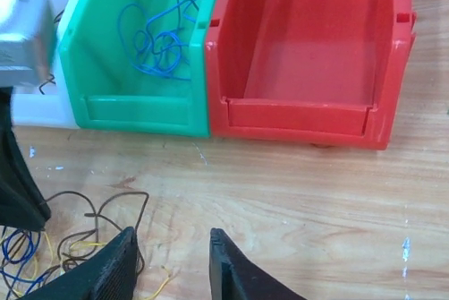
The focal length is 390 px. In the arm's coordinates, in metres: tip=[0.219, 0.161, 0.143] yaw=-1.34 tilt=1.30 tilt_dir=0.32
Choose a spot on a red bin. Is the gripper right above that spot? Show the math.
Red bin: pixel (310, 36)
Going straight down, the gripper lands at: (243, 292)
Offset right in the image ≈ 0.070 m
Offset up in the image ≈ 0.204 m
Image right, in the arm's axes = (cos(yaw), sin(yaw)) = (cos(-1.34), sin(-1.34)) = (0.229, -0.973)
Image up, in the arm's axes = (-sin(yaw), cos(yaw)) = (0.973, 0.229)
Move = offset right × image right + offset up × image up = 0.070 × (0.229, -0.973) + 0.204 × (0.973, 0.229) = (0.215, -0.021) m
Goal = tip + move = (0.219, 0.161) + (0.215, -0.021) = (0.434, 0.140) m
Distance to move = √(0.215² + (-0.021)²) = 0.216 m
Lined up (within 0.02 m)? 0.216 ≥ 0.02, so no
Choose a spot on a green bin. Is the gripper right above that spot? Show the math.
Green bin: pixel (122, 100)
Going straight down, the gripper lands at: (243, 292)
Offset right in the image ≈ -0.078 m
Offset up in the image ≈ 0.144 m
Image right, in the arm's axes = (cos(yaw), sin(yaw)) = (cos(-1.34), sin(-1.34)) = (0.229, -0.973)
Image up, in the arm's axes = (-sin(yaw), cos(yaw)) = (0.973, 0.229)
Move = offset right × image right + offset up × image up = -0.078 × (0.229, -0.973) + 0.144 × (0.973, 0.229) = (0.122, 0.109) m
Goal = tip + move = (0.219, 0.161) + (0.122, 0.109) = (0.341, 0.270) m
Distance to move = √(0.122² + 0.109²) = 0.164 m
Lined up (within 0.02 m)? 0.164 ≥ 0.02, so no
